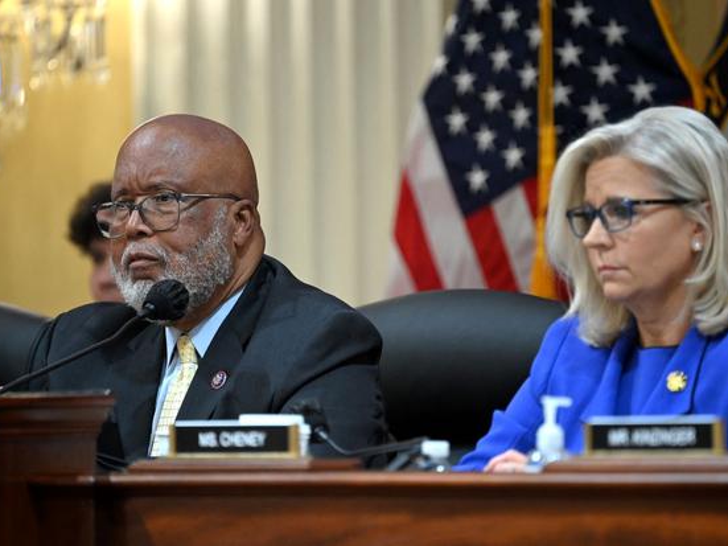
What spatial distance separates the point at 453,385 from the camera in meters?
7.33

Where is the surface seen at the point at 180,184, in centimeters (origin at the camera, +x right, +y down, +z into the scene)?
(-38, -18, 683)

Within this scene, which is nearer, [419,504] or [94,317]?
[419,504]

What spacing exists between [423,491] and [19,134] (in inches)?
406

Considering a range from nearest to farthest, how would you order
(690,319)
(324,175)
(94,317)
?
(690,319) < (94,317) < (324,175)

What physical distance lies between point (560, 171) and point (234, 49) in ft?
20.0

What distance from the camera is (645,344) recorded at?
6162mm

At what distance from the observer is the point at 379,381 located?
6848 mm

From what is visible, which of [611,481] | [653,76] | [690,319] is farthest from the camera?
[653,76]

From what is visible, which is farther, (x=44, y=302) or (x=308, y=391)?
(x=44, y=302)

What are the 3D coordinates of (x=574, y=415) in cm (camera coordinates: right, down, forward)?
(39, 26, 608)

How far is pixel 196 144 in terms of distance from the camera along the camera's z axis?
272 inches

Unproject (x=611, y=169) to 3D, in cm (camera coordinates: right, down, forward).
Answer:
(46, -19, 613)

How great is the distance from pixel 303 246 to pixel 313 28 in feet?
2.64

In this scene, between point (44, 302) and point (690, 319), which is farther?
point (44, 302)

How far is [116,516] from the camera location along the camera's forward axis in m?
4.42

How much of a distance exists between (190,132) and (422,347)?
2.88 ft

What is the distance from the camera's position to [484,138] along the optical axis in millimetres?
10501

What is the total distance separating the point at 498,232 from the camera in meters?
10.6

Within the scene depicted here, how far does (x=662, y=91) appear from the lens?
10159mm

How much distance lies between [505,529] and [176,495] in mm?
544

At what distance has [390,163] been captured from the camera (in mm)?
11868

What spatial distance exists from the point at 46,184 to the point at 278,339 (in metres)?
7.58
